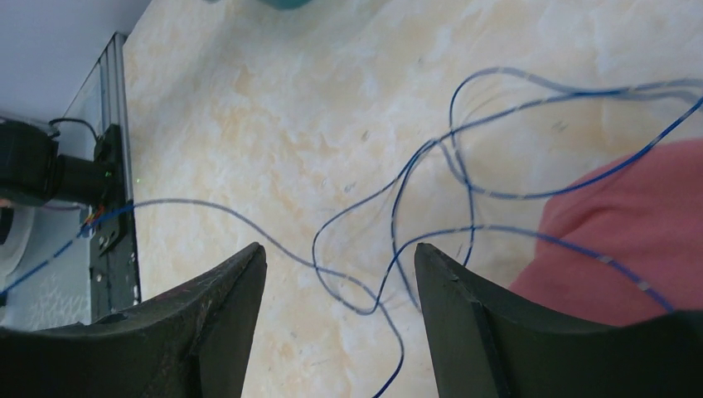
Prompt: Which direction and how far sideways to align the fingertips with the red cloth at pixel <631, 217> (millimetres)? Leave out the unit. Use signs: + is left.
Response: -99

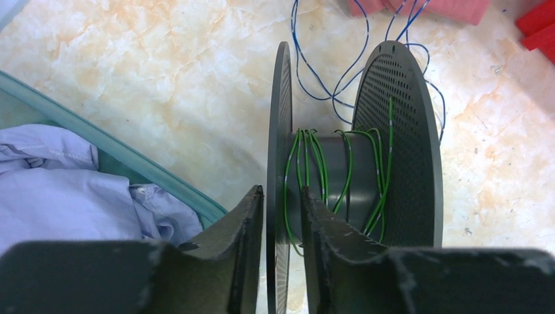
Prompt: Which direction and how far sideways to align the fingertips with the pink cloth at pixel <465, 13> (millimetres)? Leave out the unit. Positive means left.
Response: -175

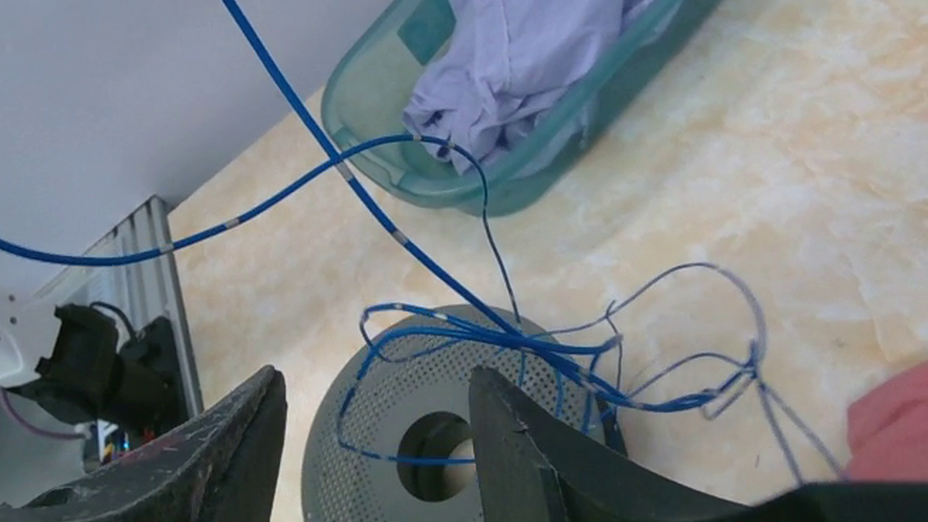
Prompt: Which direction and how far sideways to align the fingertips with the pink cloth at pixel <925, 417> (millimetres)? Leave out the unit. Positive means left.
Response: -247

